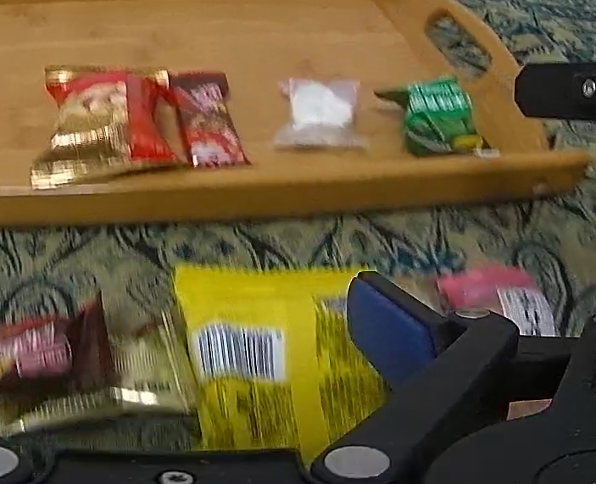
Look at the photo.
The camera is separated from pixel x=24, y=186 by 24.0 centimetres.
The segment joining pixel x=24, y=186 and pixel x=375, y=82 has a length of 21.6 centimetres.
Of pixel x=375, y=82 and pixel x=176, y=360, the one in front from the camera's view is pixel x=176, y=360.
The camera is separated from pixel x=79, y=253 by 25.4 centimetres.
